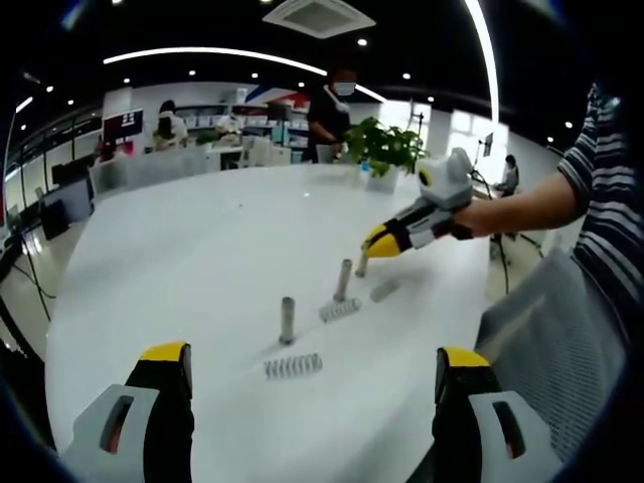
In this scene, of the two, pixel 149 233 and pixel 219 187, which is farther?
pixel 219 187

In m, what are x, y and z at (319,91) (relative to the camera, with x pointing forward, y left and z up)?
(1.343, -0.001, 1.251)

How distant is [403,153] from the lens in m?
0.819

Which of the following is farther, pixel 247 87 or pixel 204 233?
pixel 247 87

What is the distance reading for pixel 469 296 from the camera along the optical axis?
0.968 feet

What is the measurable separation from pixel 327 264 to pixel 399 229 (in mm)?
128

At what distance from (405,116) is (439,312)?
5.698 metres

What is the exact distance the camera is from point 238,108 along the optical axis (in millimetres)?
4074

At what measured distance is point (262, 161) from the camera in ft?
9.294

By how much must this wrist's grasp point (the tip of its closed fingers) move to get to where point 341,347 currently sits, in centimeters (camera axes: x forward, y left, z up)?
(9.1, -2.0, -4.4)

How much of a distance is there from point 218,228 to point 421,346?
0.423 metres

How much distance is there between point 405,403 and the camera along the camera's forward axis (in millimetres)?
148

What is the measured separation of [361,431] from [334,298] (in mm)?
172

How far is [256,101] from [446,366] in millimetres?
5870

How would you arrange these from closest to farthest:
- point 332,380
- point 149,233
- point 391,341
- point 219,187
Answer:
point 332,380 → point 391,341 → point 149,233 → point 219,187

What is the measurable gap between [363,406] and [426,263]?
0.310 metres

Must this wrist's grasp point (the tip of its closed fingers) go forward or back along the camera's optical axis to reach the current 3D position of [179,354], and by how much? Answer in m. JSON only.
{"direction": "back", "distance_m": 0.039}

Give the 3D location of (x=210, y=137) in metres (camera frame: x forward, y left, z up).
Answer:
(3.089, 1.948, 2.020)

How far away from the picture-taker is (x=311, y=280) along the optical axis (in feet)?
1.000

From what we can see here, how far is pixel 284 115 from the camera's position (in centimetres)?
353.1

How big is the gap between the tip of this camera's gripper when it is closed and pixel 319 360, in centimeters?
9.0

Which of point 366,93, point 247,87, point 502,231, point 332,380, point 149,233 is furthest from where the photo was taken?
point 366,93

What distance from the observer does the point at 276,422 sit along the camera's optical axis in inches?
5.07

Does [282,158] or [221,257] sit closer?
[221,257]

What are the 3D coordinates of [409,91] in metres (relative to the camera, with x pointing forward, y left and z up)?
(3.691, -2.126, 3.768)

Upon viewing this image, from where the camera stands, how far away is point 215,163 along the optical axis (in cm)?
251.4

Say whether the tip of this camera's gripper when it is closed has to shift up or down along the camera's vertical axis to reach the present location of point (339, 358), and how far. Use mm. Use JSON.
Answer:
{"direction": "down", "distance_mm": 51}
